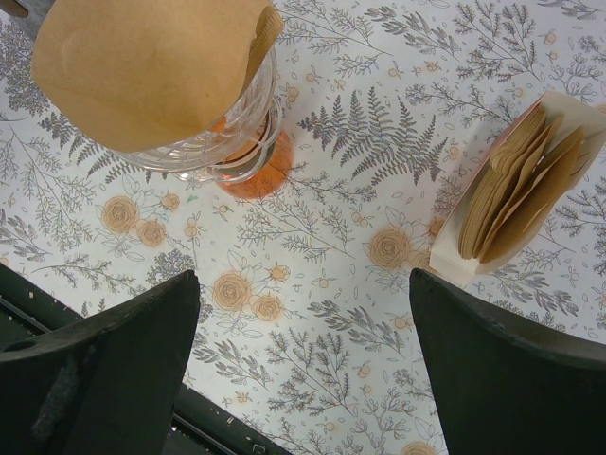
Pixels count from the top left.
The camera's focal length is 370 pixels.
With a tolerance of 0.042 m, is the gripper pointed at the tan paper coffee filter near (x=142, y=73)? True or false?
false
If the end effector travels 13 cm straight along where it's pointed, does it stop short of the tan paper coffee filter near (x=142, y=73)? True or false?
false
